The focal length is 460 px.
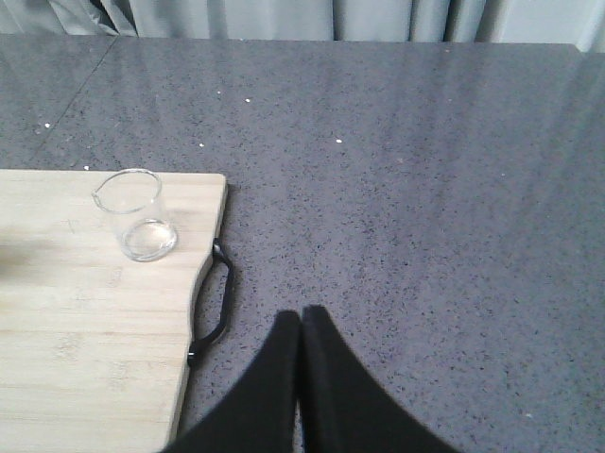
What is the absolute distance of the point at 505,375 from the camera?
0.324 meters

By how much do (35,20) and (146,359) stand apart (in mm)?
608

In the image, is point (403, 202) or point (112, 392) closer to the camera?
point (112, 392)

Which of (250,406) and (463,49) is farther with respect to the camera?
(463,49)

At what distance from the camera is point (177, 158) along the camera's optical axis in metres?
0.495

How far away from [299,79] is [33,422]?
47.6 cm

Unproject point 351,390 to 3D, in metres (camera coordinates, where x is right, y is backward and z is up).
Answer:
(0.008, -0.078, -0.029)

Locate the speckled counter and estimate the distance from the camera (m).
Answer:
(425, 189), 0.461 m

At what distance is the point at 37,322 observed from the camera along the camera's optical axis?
1.094 feet

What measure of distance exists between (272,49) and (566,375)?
543 millimetres

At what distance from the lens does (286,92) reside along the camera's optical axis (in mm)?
590

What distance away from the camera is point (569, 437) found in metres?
0.295

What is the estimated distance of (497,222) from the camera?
1.406ft

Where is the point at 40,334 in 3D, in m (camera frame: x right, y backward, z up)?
(-0.186, -0.327, -0.083)

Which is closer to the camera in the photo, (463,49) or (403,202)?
(403,202)

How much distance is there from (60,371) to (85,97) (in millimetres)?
384

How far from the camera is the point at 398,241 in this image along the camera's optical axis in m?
0.412

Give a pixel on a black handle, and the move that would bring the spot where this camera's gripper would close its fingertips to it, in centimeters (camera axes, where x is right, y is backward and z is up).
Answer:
(228, 300), offset (-6.0, -23.7, -3.3)

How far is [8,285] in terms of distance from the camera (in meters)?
0.357
